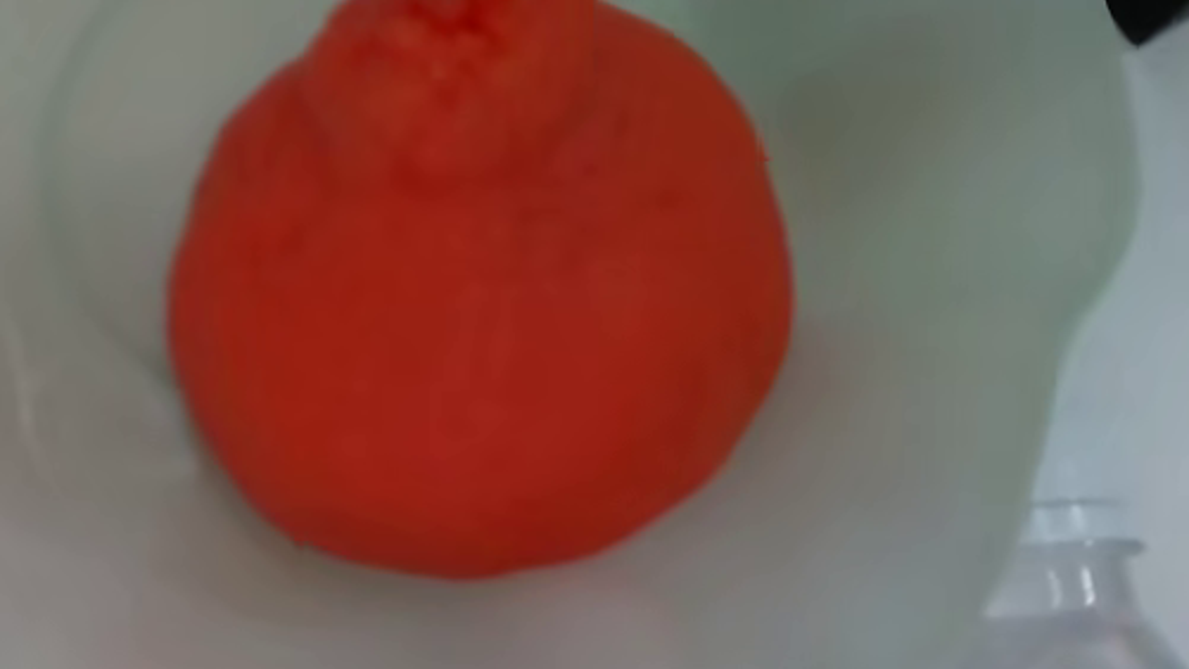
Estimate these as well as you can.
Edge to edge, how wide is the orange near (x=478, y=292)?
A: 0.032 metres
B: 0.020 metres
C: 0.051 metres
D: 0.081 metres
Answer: D
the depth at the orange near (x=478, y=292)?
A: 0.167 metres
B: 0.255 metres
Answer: A
